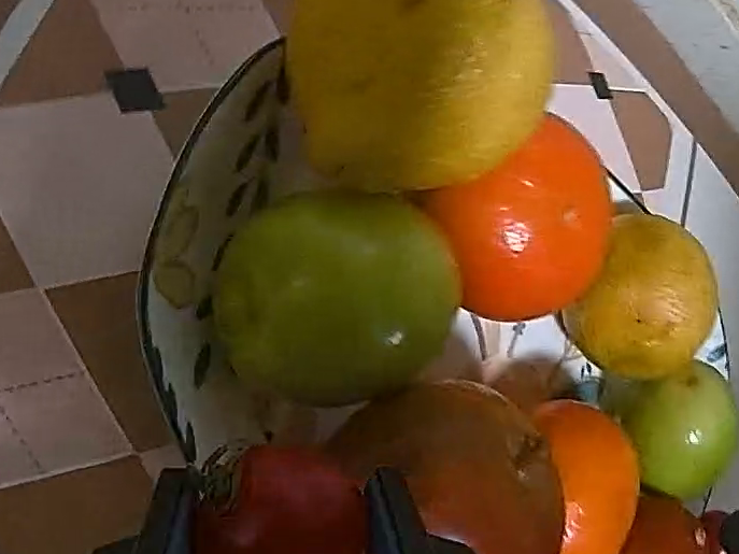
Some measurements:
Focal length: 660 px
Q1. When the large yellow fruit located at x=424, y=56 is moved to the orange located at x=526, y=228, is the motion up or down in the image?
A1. Down.

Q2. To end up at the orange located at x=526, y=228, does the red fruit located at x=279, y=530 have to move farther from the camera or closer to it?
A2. Farther.

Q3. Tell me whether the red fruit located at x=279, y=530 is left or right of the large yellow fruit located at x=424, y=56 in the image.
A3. Left.

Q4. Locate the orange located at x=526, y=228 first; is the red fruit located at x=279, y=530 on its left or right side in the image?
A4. Left.

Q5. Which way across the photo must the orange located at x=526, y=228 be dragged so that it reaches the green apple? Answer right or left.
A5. Left.

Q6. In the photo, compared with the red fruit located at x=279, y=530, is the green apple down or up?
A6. Up.

